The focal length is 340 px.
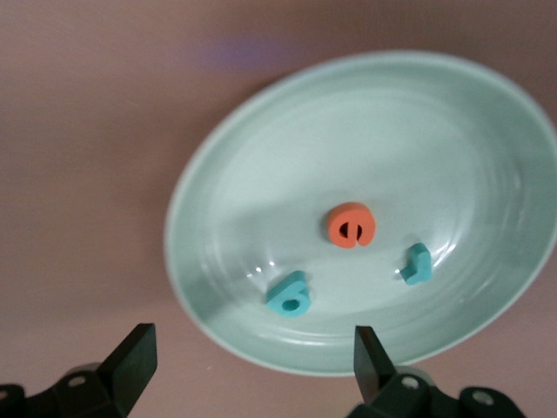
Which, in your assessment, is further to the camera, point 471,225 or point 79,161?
point 471,225

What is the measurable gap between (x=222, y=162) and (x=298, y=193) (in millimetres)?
44

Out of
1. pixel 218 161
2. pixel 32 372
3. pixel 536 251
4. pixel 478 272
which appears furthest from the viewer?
pixel 32 372

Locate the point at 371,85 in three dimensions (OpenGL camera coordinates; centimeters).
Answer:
(3.8, 5.3, -14.3)

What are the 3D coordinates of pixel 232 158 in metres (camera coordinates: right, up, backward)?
(-0.022, 0.024, -0.158)

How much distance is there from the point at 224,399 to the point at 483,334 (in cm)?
21.4

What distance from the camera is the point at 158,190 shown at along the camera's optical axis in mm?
178

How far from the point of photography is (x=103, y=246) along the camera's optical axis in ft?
0.643

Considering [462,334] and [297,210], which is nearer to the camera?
[297,210]

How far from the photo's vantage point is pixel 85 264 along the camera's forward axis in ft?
0.663

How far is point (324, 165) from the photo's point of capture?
16.8cm

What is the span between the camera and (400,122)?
157mm

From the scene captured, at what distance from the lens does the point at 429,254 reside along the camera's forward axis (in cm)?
19.6

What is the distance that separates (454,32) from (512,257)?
0.124 meters

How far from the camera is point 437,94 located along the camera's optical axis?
145mm

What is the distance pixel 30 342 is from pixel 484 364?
0.347 metres

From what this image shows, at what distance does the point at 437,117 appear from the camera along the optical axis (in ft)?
0.509
